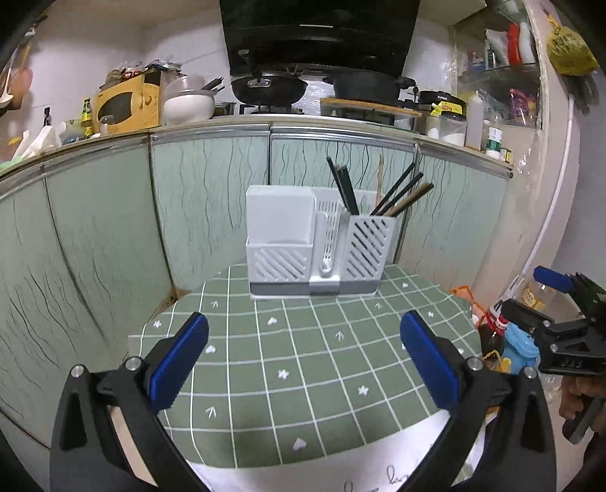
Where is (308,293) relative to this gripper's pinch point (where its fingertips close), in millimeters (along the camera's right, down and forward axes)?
(10, 40, 278)

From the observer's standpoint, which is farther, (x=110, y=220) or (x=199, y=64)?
(x=199, y=64)

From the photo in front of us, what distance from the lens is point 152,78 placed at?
25.70 inches

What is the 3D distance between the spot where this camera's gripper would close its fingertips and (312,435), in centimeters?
18.9

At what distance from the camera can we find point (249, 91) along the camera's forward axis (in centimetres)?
72.2

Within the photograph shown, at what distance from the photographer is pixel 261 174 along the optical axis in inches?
26.87

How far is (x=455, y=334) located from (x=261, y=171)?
2.163 ft

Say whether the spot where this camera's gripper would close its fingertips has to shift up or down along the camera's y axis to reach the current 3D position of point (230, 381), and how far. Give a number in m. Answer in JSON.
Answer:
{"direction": "down", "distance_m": 0.134}

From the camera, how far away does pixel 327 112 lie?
907 mm

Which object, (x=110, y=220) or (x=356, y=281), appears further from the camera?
(x=110, y=220)

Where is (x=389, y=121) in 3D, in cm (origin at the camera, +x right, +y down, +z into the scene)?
(37.4, -56.0, 84.6)

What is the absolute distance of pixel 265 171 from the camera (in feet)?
2.225

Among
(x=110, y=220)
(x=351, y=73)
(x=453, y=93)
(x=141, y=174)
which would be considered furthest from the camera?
(x=453, y=93)

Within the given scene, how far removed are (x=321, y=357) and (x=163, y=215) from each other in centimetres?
77.7

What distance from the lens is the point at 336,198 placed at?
0.410 m

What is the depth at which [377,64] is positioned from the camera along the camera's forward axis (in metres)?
0.832

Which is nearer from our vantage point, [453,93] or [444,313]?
[444,313]

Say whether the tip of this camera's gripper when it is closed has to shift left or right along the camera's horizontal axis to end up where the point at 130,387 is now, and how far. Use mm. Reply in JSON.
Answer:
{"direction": "left", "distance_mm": 57}

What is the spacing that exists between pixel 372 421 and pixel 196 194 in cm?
78.6

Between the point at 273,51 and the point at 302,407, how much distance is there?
1.326 meters

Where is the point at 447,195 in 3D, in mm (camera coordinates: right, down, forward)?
(481, -185, 651)

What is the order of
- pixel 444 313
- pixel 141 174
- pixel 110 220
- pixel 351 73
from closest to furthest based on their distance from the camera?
pixel 444 313 → pixel 110 220 → pixel 141 174 → pixel 351 73

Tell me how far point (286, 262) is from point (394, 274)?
27.4cm

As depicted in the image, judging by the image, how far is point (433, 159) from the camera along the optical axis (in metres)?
0.603

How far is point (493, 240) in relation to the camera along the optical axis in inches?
27.87

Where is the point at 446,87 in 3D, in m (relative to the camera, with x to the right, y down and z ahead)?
(0.818, -0.929, 0.889)

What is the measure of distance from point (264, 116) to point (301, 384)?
2.258ft
